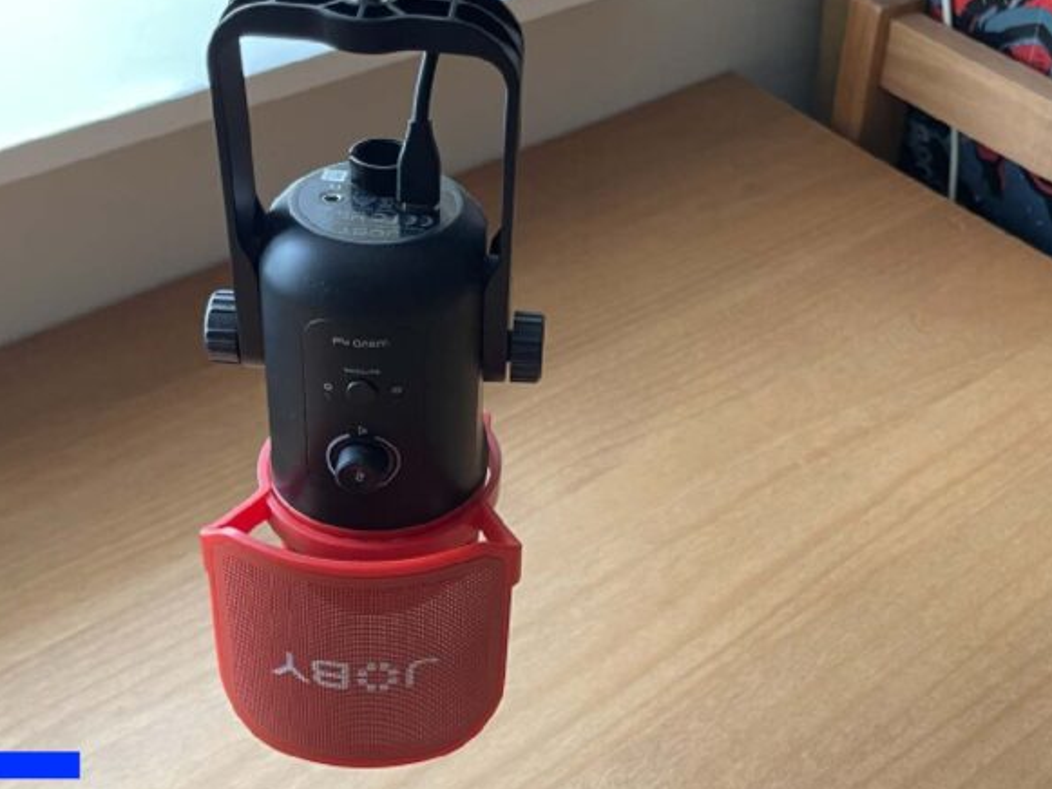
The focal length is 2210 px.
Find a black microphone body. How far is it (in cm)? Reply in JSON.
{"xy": [372, 348], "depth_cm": 64.8}
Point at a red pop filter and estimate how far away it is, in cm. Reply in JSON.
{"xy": [363, 627], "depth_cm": 67.6}
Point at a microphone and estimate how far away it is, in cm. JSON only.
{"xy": [368, 402], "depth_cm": 65.9}
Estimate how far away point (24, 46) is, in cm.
97.7
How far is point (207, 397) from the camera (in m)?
1.00
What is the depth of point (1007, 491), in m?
0.98
